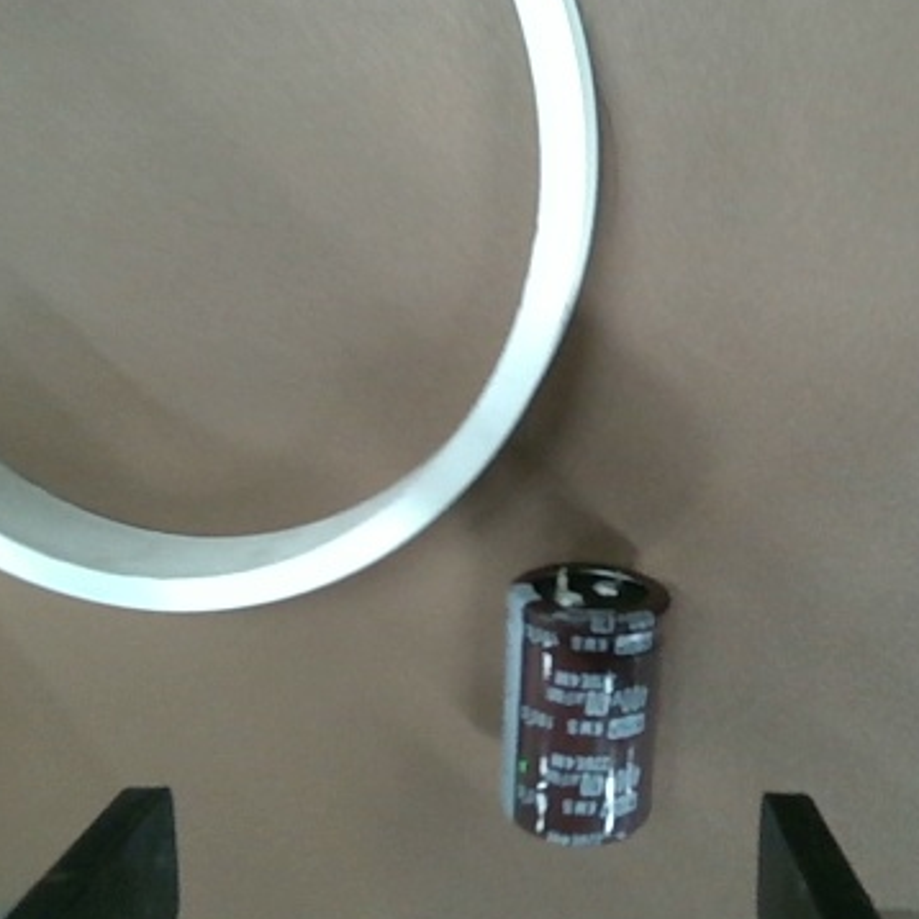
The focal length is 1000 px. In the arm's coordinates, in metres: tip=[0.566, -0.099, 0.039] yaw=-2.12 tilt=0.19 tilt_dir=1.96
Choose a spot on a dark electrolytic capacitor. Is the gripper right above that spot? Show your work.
Dark electrolytic capacitor: pixel (581, 704)
Going straight down, the gripper lands at: (492, 758)
Error right in the picture ~ 0.018 m
Error up in the picture ~ 0.015 m
Picture right, in the arm's axes = (cos(yaw), sin(yaw)) = (cos(-2.12), sin(-2.12)) = (-0.522, -0.853)
Picture up, in the arm's axes = (-sin(yaw), cos(yaw)) = (0.853, -0.522)
Move = error right * picture right + error up * picture up = 0.018 * (-0.522, -0.853) + 0.015 * (0.853, -0.522) = (0.003, -0.023) m
New position = tip + move = (0.566, -0.099) + (0.003, -0.023) = (0.569, -0.122) m
Length of the move = sqrt(0.003**2 + (-0.023)**2) = 0.023 m
Lined up (within 0.02 m)? 0.023 >= 0.02, so no
